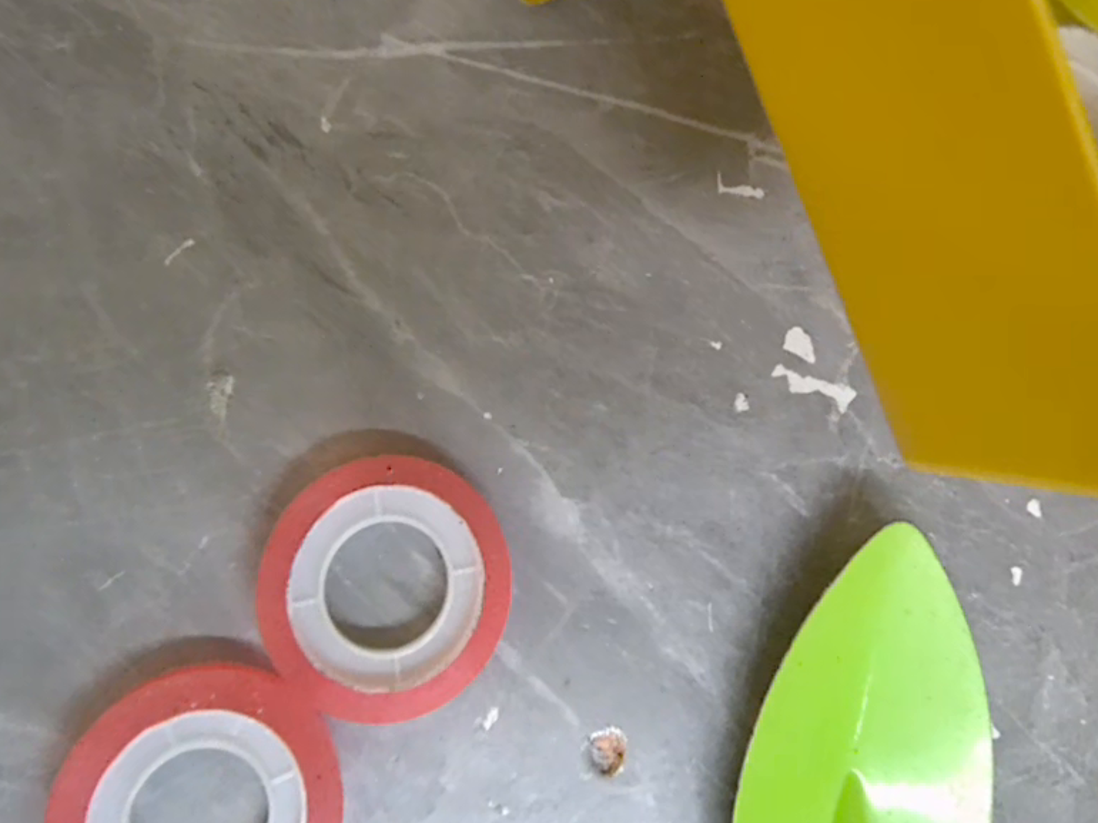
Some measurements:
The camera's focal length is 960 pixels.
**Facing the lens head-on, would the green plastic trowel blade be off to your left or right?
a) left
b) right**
a

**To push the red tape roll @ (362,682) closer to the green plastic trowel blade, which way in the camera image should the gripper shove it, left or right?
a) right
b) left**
a

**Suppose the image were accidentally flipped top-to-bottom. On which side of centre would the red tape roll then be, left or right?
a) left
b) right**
a

